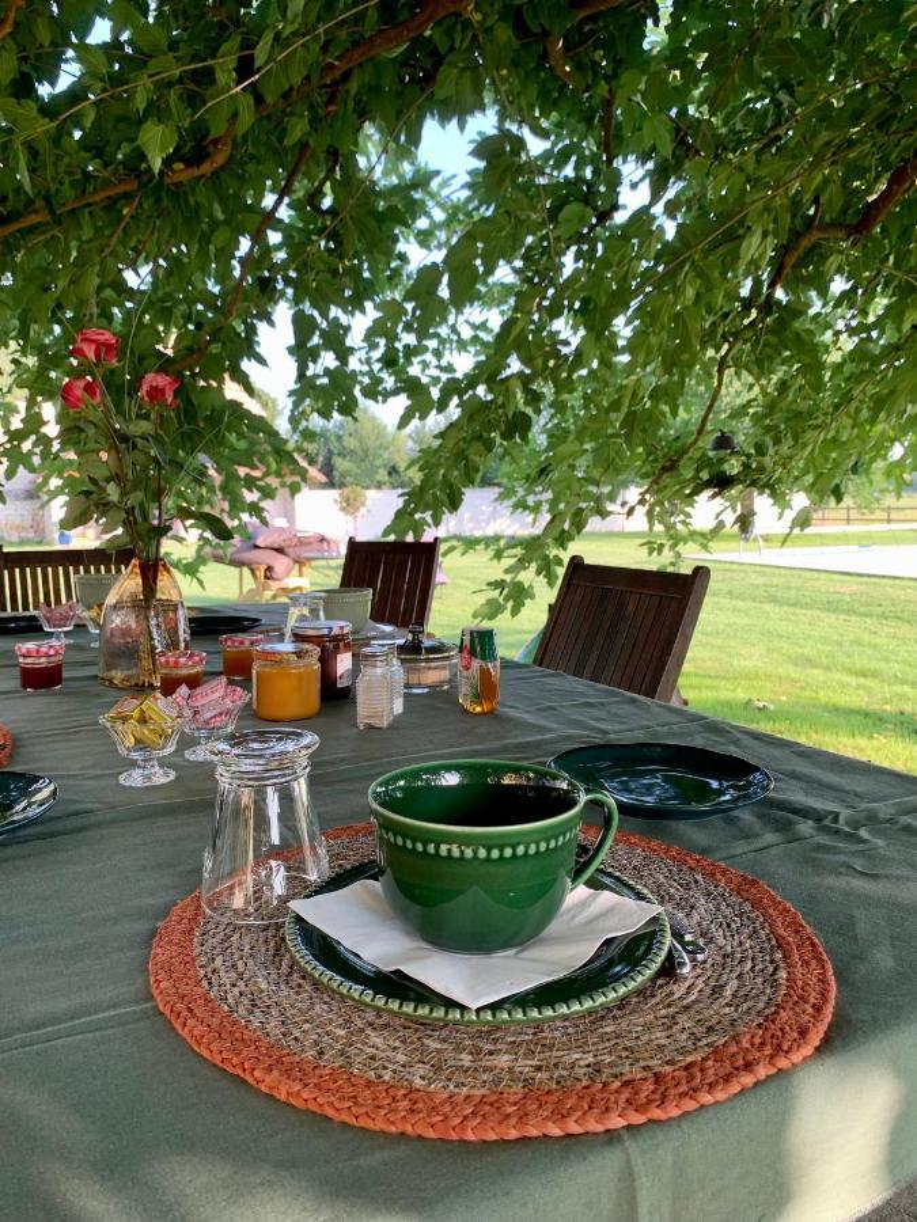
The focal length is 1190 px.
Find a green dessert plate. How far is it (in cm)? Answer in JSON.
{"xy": [520, 1006], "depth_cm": 59.3}
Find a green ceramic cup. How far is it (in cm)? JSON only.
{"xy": [481, 849], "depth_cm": 60.7}
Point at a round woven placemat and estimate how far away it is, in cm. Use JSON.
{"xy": [508, 1062], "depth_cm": 56.8}
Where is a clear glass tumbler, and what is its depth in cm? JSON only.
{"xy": [262, 827], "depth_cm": 78.1}
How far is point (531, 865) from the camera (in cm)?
61.4
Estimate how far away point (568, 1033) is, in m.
0.589
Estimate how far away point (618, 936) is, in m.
0.660
